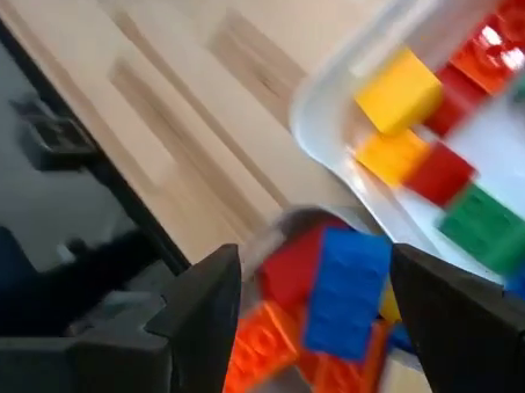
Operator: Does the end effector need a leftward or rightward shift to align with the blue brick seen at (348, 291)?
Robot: Right
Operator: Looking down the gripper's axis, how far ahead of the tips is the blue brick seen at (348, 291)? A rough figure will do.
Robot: Approx. 0.05 m
